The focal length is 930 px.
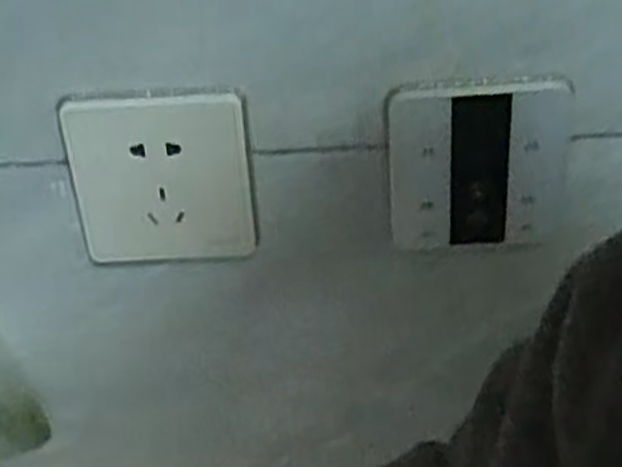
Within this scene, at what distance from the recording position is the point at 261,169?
462 mm

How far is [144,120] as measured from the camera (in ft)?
1.44

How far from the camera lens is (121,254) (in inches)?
19.29

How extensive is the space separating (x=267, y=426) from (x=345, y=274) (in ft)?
0.44

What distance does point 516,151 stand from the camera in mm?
440

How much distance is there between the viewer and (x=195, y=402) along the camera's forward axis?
57.1 cm

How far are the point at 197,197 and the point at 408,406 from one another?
0.20 meters

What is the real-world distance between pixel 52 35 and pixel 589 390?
309 millimetres

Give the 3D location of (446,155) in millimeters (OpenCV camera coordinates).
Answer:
(65, -38, 446)

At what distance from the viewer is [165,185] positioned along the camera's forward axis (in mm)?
463

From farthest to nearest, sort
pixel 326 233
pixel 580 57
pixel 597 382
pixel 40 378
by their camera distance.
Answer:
1. pixel 40 378
2. pixel 326 233
3. pixel 580 57
4. pixel 597 382

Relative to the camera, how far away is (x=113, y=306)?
0.52 m

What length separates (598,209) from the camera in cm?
47.1

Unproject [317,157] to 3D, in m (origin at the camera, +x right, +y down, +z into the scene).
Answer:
(0.003, -0.038, 0.461)

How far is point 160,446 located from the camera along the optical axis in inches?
23.26

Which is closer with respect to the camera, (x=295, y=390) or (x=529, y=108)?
(x=529, y=108)

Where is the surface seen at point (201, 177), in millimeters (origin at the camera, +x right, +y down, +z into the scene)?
(-54, -28, 463)

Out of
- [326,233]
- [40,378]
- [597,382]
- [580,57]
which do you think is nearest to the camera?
[597,382]

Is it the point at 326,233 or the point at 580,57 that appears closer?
the point at 580,57

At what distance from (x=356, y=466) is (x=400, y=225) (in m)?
0.20

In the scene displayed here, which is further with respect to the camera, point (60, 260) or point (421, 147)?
point (60, 260)

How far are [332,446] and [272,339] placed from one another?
0.10 m

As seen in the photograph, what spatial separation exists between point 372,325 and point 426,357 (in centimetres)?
4.2
